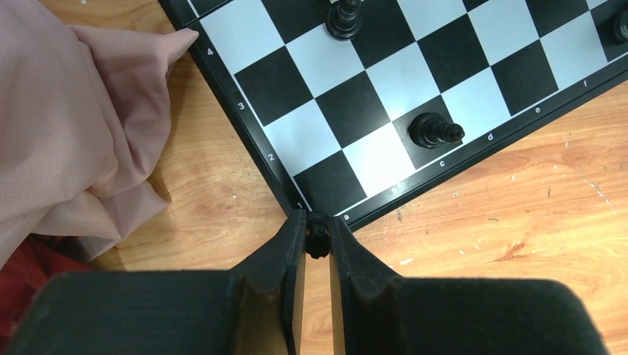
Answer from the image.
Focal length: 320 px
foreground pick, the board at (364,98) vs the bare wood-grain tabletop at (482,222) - the board
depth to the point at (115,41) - 152 mm
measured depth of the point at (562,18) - 176 mm
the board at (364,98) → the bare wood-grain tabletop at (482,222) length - 116 mm
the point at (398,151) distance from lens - 182 mm
